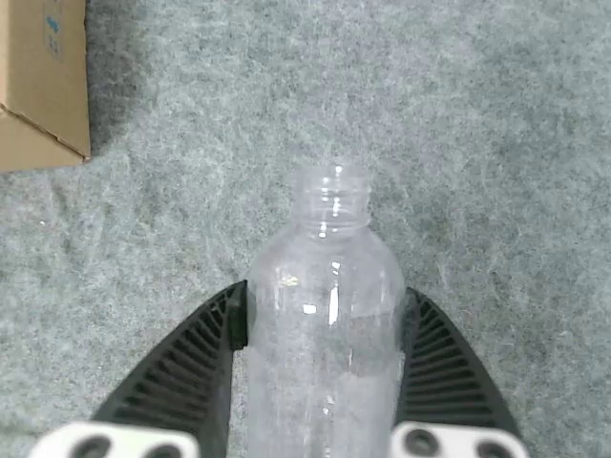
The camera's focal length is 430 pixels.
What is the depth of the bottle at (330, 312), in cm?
12.2
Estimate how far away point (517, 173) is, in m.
0.184
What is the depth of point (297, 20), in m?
0.197
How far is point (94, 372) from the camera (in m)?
0.176
